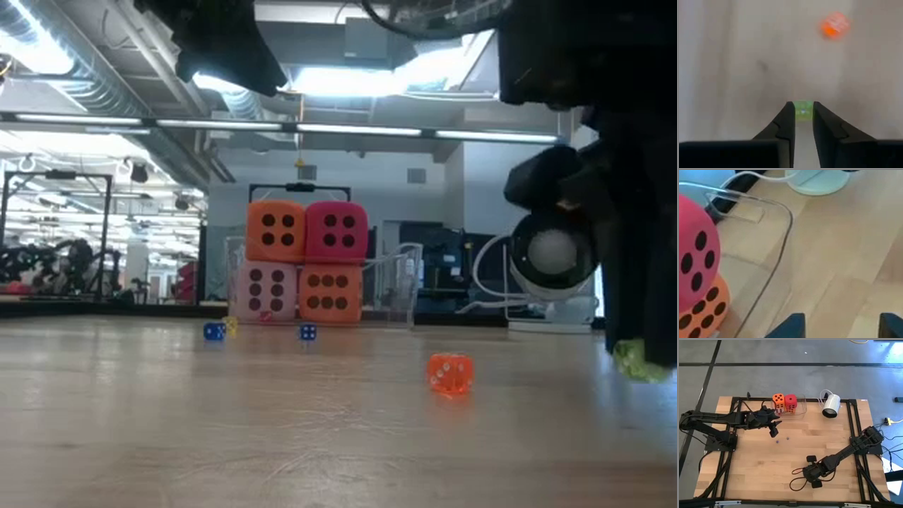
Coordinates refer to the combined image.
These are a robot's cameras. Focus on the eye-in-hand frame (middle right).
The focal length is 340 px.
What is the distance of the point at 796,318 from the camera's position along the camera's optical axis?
99 millimetres

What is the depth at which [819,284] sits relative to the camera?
0.422 metres

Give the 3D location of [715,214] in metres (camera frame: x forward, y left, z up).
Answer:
(0.516, 0.112, 0.058)

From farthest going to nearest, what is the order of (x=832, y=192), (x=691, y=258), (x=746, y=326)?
(x=832, y=192), (x=746, y=326), (x=691, y=258)

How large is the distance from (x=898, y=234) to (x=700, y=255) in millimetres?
286

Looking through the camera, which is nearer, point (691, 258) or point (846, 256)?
point (691, 258)

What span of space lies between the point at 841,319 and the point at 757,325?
0.319ft

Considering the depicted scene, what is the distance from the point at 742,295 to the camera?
421mm

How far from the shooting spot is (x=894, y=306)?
391 mm

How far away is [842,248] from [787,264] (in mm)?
77

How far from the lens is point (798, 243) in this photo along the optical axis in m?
0.468

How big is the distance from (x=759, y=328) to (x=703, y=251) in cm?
13.7

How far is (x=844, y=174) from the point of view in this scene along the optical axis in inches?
21.33

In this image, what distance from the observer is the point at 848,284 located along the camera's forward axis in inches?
16.45

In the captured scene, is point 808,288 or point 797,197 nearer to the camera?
point 808,288

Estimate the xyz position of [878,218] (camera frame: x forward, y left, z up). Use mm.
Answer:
(486, -126, 50)

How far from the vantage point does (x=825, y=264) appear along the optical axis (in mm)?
442
